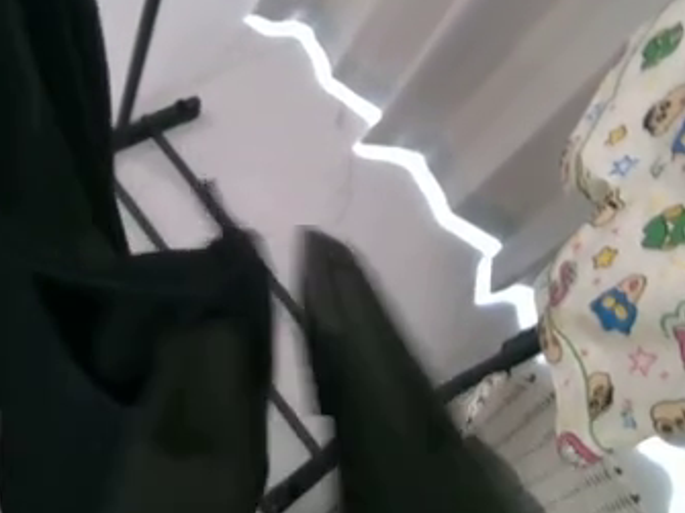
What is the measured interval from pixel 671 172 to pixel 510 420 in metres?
0.397

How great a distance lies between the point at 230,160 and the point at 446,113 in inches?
18.14

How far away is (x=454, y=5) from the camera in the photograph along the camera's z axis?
1325 mm

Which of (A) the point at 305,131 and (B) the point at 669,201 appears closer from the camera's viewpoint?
(B) the point at 669,201

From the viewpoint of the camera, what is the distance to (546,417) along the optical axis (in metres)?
0.874

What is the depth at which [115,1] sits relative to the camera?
1415mm

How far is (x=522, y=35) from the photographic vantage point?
127.0cm

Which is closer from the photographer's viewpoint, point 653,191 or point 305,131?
point 653,191

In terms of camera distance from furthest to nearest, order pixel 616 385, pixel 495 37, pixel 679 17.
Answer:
pixel 495 37, pixel 679 17, pixel 616 385

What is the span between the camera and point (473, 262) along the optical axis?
1.495 m

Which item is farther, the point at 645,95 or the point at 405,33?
the point at 405,33

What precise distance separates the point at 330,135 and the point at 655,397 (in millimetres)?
1036

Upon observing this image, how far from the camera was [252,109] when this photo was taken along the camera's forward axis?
4.715 ft

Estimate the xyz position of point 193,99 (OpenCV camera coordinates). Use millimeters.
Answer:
(-306, -323, 1339)

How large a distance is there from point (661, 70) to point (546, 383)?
36.8cm

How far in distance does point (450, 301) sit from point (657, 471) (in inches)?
20.85

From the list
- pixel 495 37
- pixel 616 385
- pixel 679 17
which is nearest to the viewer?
pixel 616 385

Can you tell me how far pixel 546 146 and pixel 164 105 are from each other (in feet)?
2.449

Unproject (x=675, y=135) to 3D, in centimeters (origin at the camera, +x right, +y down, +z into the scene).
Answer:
(28.4, -10.5, 64.0)

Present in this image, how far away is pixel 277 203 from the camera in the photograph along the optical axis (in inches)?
53.20

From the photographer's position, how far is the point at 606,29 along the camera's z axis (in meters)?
1.168

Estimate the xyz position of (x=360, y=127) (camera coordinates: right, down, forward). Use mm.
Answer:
(35, -291, 1546)

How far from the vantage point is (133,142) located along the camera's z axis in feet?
4.162
